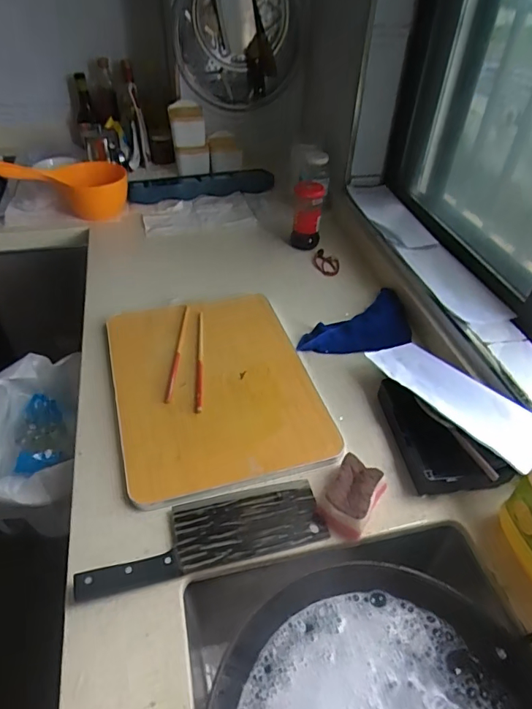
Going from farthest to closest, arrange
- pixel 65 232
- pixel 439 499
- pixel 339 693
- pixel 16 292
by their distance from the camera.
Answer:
pixel 16 292 > pixel 65 232 > pixel 439 499 > pixel 339 693

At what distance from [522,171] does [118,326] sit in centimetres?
89.8

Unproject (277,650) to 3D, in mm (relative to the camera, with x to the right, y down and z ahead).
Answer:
(12, 326, 524)

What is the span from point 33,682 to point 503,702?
1.695 meters

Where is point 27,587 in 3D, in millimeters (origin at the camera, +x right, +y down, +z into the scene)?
(-871, 849, 1736)

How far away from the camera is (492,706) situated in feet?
1.621

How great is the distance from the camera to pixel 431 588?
561 millimetres

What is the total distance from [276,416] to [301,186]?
0.595 metres

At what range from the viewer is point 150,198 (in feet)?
4.254

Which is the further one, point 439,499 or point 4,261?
point 4,261

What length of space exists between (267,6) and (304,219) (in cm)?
74.4

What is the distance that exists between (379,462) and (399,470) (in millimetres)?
29

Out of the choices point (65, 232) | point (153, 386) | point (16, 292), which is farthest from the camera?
point (16, 292)

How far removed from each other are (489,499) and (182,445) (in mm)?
419

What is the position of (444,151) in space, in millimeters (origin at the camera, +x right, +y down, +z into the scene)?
(400, -453, 1064)

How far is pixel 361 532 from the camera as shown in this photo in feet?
1.875

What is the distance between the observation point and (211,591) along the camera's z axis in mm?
677

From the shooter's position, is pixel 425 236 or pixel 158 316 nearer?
pixel 158 316

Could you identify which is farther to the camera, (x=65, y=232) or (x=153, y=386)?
(x=65, y=232)

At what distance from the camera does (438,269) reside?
917 millimetres

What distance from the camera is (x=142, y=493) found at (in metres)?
0.600

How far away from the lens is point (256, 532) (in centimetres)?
57.3

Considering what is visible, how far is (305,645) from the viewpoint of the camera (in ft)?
1.737
